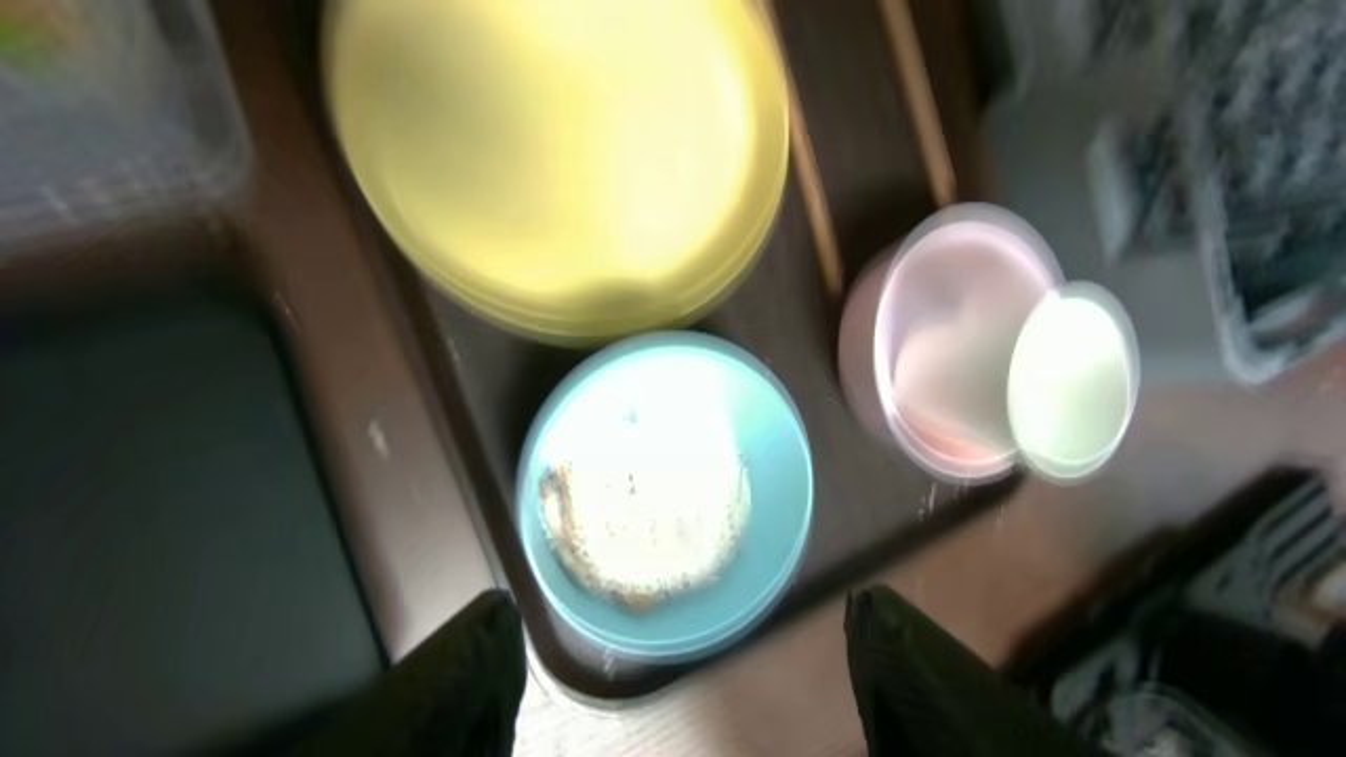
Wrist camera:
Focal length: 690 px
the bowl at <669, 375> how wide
123 millimeters

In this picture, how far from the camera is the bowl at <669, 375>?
291 millimeters

